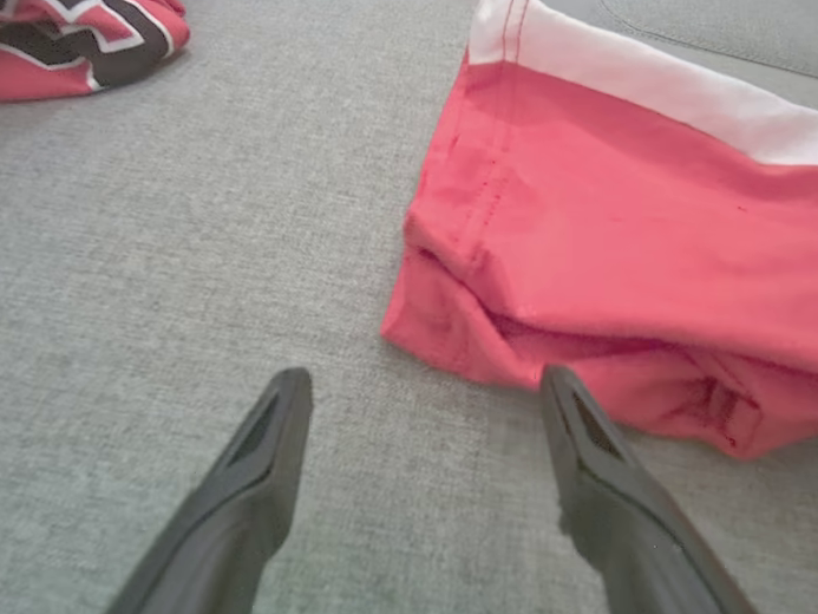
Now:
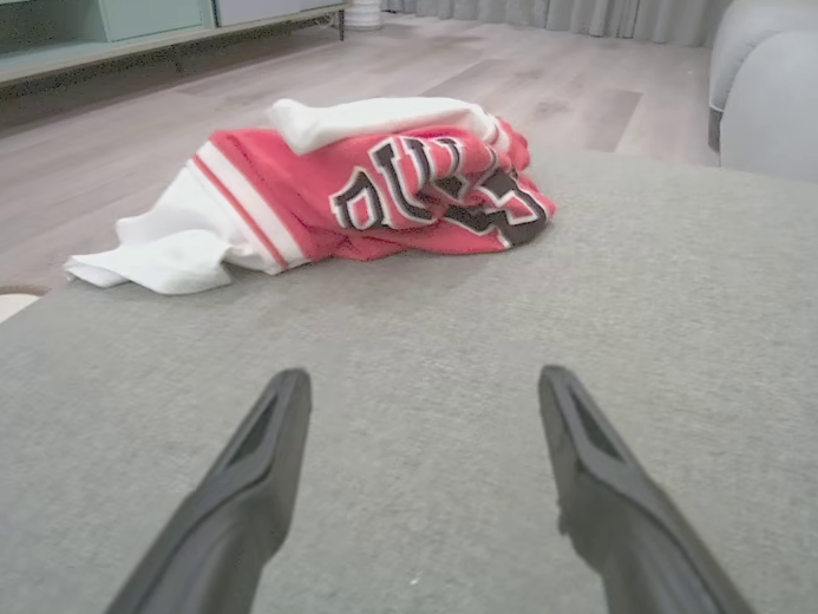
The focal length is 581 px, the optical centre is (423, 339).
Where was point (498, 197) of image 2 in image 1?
[68, 7]
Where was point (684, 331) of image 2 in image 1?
[323, 208]
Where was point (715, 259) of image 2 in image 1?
[401, 104]
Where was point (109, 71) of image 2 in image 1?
out of view
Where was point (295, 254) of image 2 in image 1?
out of view
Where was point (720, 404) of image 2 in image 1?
[343, 318]
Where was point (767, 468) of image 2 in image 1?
[387, 414]
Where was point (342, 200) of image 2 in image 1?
out of view
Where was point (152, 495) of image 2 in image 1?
out of view
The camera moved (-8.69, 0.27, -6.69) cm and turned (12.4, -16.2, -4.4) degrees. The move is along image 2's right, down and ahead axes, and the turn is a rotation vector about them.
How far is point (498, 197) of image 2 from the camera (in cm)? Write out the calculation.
In image 1: (68, 7)
Lens distortion: too large to triangulate
Estimated depth ≈ 29.0 cm
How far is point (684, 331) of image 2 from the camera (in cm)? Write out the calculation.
In image 1: (323, 208)
Lens distortion: small
Without the rotation = (323, 208) rotated by (-12.4, 16.2, 4.4) degrees = (495, 336)
Shift in x = 495 - 684 = -189 px
Pixels from centre = 495 - 423 = 72 px
Depth = (focal length · move right - pixels from centre · move ahead) / shift = (581 · (-8.69) - 72 · (-6.69)) / (-189) = (-5048.89 - (-481.68)) / (-189) = -4567.21 / (-189) = 24.2 cm
